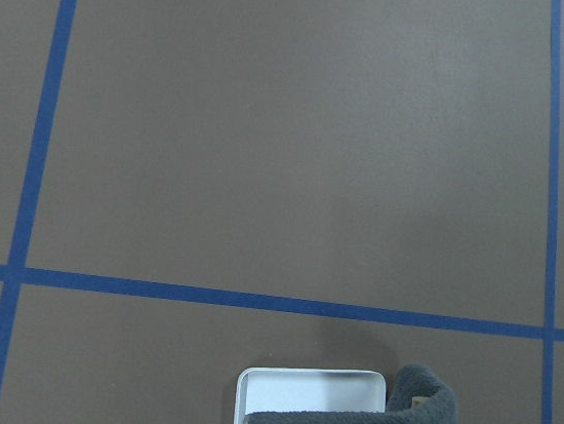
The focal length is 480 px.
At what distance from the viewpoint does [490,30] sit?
0.424m

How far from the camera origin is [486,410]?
367 mm

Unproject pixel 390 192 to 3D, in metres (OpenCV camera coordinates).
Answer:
(0.083, -0.015, 0.371)

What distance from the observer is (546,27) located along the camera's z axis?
1.453 feet

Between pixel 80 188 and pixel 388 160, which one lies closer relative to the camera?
pixel 80 188

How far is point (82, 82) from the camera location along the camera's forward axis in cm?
31.7

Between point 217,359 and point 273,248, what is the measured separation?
0.277ft

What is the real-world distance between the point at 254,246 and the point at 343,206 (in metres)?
0.074

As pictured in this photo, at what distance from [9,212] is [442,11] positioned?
0.368 m

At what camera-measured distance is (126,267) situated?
0.307 m

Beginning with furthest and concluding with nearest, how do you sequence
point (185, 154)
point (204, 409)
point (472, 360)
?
point (472, 360) > point (185, 154) > point (204, 409)

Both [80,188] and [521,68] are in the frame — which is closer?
[80,188]

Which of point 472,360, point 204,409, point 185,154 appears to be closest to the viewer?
point 204,409

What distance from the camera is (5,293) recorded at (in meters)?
0.284

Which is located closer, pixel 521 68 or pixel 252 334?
pixel 252 334

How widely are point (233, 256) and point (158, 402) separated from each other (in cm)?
10.6

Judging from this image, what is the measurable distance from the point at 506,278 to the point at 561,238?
0.223ft

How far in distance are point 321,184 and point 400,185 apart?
6.6 centimetres

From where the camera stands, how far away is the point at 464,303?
1.232 feet

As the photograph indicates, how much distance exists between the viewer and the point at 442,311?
369mm

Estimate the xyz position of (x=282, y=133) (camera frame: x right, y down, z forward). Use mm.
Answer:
(0, -57, 353)

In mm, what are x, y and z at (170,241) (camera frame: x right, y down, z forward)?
(-75, 20, 317)

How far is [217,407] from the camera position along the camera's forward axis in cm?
31.0
